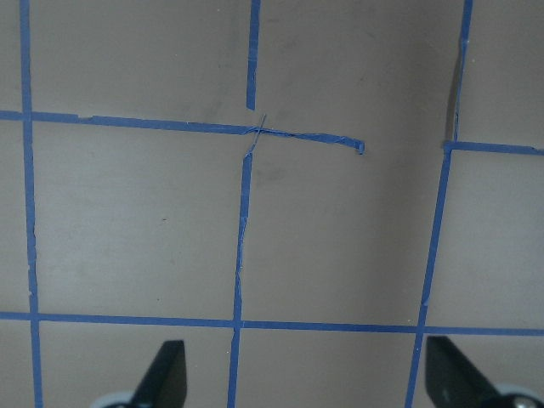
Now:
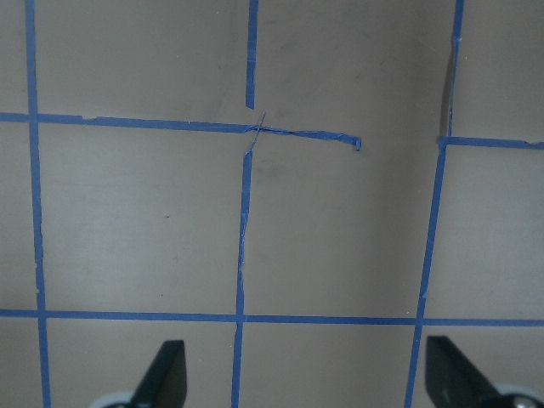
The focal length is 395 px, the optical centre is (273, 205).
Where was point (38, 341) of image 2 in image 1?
[31, 344]
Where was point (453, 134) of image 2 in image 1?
[459, 139]
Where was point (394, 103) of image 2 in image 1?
[399, 106]
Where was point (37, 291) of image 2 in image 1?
[30, 293]
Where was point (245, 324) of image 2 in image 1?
[242, 330]
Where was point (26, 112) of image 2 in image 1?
[20, 110]
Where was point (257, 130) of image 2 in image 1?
[257, 132]
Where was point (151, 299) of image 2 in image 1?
[147, 303]
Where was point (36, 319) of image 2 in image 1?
[28, 322]
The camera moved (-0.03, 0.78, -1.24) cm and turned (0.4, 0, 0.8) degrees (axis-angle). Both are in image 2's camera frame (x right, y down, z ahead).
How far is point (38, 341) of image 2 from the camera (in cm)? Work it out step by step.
In image 1: (31, 344)
Lens distortion: small
With the camera's turn undone = (31, 344) rotated by (-0.4, 0, -0.8) degrees = (32, 350)
Shift in y = 350 - 341 = 9 px, too small to triangulate
Depth by eye ≈ 49.6 cm
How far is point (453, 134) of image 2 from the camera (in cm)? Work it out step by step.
In image 1: (459, 139)
Lens distortion: small
With the camera's turn undone = (459, 139) rotated by (-0.4, 0, -0.8) degrees = (458, 139)
Shift in x = 458 - 453 = 5 px, too small to triangulate
Depth by eye ≈ 48.1 cm
